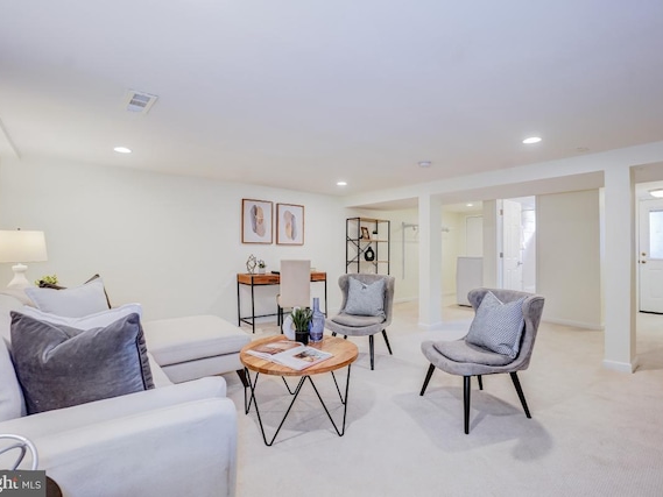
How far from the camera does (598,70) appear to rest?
6.11 feet

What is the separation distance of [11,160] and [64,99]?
1985 millimetres

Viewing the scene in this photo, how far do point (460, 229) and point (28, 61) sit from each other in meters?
8.29

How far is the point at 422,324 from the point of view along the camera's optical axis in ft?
16.4

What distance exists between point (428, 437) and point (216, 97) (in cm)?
247

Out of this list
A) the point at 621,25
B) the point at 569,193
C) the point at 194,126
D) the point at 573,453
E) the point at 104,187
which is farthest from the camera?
the point at 569,193

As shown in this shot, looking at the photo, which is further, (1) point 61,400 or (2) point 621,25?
(2) point 621,25

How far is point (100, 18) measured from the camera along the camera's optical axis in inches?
58.1

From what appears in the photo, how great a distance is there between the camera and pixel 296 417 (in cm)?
238

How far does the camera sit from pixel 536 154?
11.3ft

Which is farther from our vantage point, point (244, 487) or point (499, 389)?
point (499, 389)

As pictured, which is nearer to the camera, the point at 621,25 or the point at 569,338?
the point at 621,25

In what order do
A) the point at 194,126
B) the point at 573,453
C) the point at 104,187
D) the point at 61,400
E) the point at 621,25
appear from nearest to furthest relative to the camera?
the point at 61,400, the point at 621,25, the point at 573,453, the point at 194,126, the point at 104,187

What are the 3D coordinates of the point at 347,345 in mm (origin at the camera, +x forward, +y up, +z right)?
(2486, -680, 117)

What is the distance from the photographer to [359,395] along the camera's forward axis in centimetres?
272

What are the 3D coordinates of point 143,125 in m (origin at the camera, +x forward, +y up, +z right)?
(2.75, 0.95, -1.44)

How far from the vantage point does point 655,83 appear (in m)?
2.00

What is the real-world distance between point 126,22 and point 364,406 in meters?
2.57

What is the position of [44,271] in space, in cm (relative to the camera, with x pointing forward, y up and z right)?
(381, -25, -303)

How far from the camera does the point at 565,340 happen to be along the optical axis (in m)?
4.26

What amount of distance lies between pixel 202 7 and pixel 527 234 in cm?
788

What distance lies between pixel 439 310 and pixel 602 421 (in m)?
2.86

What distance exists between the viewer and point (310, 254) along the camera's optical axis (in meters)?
5.94
